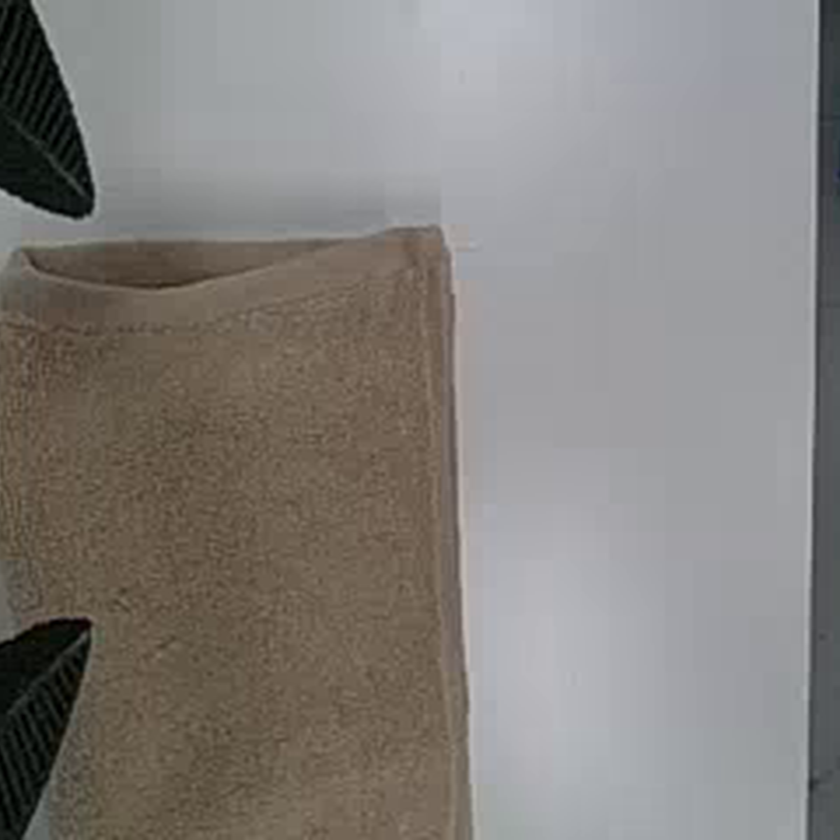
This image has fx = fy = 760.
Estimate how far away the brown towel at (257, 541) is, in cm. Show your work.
Physical size ≈ 16.6 cm
Opposite edges: (1, 551), (452, 534)
Apparent size = √((452 − 1)² + (551 − 534)²) = 451 px
Depth = focal length × physical size ÷ apparent size = 760 × 16.6 ÷ 451 = 28.0 cm
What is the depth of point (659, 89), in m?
0.34
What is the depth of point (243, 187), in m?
0.26
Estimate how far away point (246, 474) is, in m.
0.27
